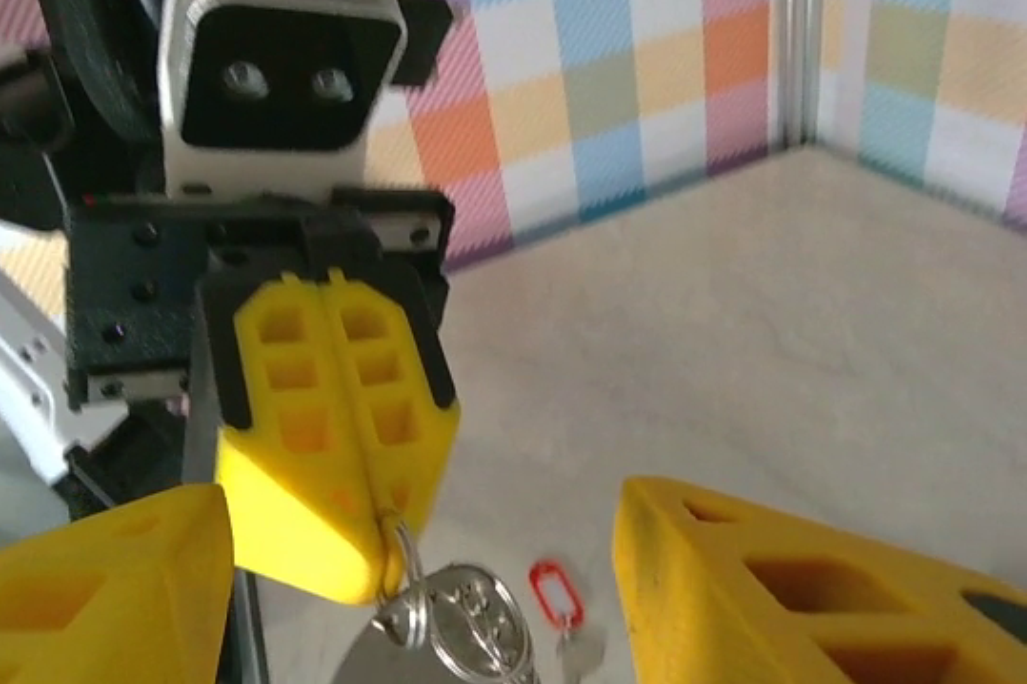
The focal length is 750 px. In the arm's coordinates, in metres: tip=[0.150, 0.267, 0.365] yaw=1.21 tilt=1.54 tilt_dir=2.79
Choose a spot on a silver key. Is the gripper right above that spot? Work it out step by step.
Silver key: at (580, 648)
Going straight down, the gripper lands: below the picture
Offset right in the picture ≈ 0.028 m
Offset up in the picture ≈ 0.203 m
Picture right, in the arm's axes = (cos(yaw), sin(yaw)) = (cos(1.21), sin(1.21)) = (0.353, 0.936)
Picture up, in the arm's axes = (-sin(yaw), cos(yaw)) = (-0.936, 0.353)
Move = offset right × picture right + offset up × picture up = 0.028 × (0.353, 0.936) + 0.203 × (-0.936, 0.353) = (-0.180, 0.098) m
New position = tip + move = (0.150, 0.267) + (-0.180, 0.098) = (-0.030, 0.365) m
Length of the move = √((-0.180)² + 0.098²) = 0.205 m
Lined up (within 0.02 m)? 0.205 ≥ 0.02, so no
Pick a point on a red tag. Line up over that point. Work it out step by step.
Red tag: at (559, 601)
Going straight down, the gripper lands: below the picture
Offset right in the picture ≈ 0.021 m
Offset up in the picture ≈ 0.233 m
Picture right, in the arm's axes = (cos(yaw), sin(yaw)) = (cos(1.21), sin(1.21)) = (0.353, 0.936)
Picture up, in the arm's axes = (-sin(yaw), cos(yaw)) = (-0.936, 0.353)
Move = offset right × picture right + offset up × picture up = 0.021 × (0.353, 0.936) + 0.233 × (-0.936, 0.353) = (-0.211, 0.102) m
New position = tip + move = (0.150, 0.267) + (-0.211, 0.102) = (-0.061, 0.369) m
Length of the move = √((-0.211)² + 0.102²) = 0.234 m
Lined up before the move (within 0.02 m)? 0.234 ≥ 0.02, so no
